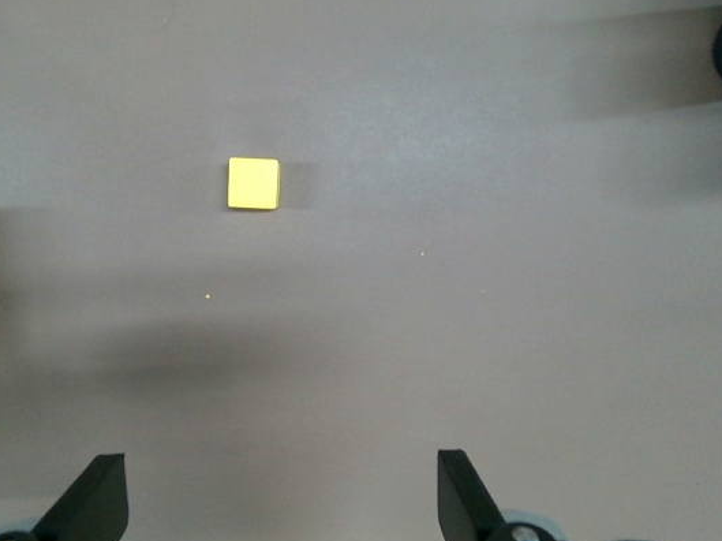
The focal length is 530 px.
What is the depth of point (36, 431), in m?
0.63
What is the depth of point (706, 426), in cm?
61.6
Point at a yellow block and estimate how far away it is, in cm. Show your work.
Position in the image: (254, 185)
Edge pixels: (254, 157), (254, 211)
Size in pixels = 211 − 157 = 54 px
Physical size ≈ 5.3 cm
Distance from the camera = focal length × physical size / size in pixels = 530 × 5.3 / 54 = 52.0 cm
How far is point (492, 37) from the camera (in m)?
0.56
